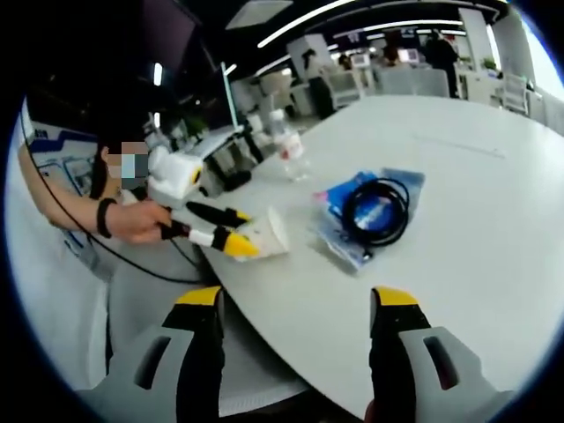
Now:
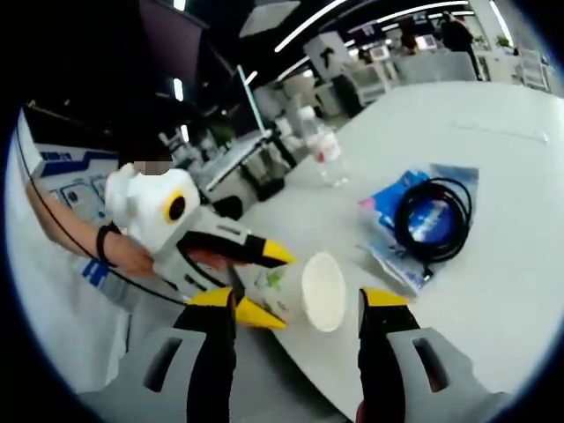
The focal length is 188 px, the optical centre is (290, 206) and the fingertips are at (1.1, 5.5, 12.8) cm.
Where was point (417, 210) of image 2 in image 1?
[363, 203]
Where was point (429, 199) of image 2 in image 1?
[376, 196]
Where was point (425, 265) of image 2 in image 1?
[365, 248]
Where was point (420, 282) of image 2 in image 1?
[361, 261]
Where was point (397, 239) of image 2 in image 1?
[343, 225]
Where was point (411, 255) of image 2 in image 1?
[355, 239]
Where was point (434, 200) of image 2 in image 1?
[379, 197]
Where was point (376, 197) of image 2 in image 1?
[330, 191]
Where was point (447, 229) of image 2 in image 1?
[387, 221]
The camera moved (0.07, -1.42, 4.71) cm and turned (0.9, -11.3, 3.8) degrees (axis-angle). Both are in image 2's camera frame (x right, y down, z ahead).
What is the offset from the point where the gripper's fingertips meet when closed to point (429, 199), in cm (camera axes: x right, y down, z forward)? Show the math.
In image 1: (376, 196)
Lens distortion: too large to triangulate
Depth ≈ 19.5 cm
Right of the camera ≈ 18.2 cm
Down from the camera ≈ -0.9 cm
Offset = (right, down, depth) - fingertips = (18.2, -0.9, 19.5) - (1.1, 5.5, 12.8) = (17.1, -6.4, 6.7) cm
Would the fingertips close on that exact spot? no
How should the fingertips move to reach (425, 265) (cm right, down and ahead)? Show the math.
In image 1: (365, 248)
Lens distortion: too large to triangulate
Depth ≈ 15.4 cm
Right of the camera ≈ 14.4 cm
Down from the camera ≈ 6.3 cm
Offset = (right, down, depth) - fingertips = (14.4, 6.3, 15.4) - (1.1, 5.5, 12.8) = (13.3, 0.8, 2.6) cm
Would the fingertips close on that exact spot? no
